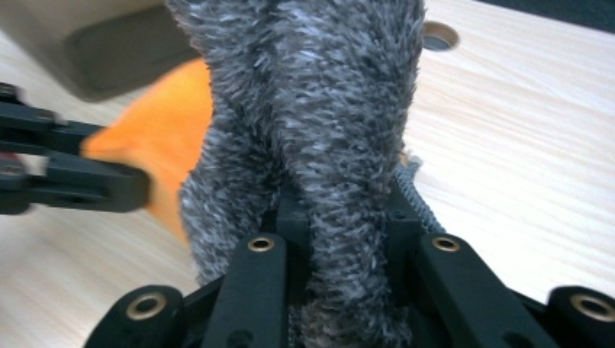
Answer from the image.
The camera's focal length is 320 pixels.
How far apart, point to point, are the grey fur at [341, 218] and point [601, 216]? Answer in a sentence.
Answer: In the real scene, the grey fur at [341, 218] and point [601, 216] are separated by 24.1 cm, point to point.
When you look at this picture and think about how far things are from the camera, which would you say is nearer, the grey fur at [341, 218] or point [511, 199]? Answer in a sentence.
Answer: Of point [511, 199] and the grey fur at [341, 218], the one nearer the lens is the grey fur at [341, 218].
Need depth of point [601, 216] from the camera. Tell me briefly.
Answer: Point [601, 216] is at a depth of 21.6 cm.
how far away is point [218, 106] from the camera in this shot
Tell me briefly.
Answer: From the lens, point [218, 106] is about 8.7 cm away.
Is the camera more than 70 cm away from point [508, 87]?
Answer: No
Can you estimate how far point [164, 135] is from point [511, 199]? Tell me briefly.
Answer: The estimated distance from point [164, 135] to point [511, 199] is 22.9 cm.
What distance is point [164, 135] from the camera at? Tell me briefly.
Answer: The scene depth at point [164, 135] is 11.2 cm.
Report the depth value at point [531, 70]. Tell me briefly.
Answer: The distance between the lens and point [531, 70] is 29.4 cm.
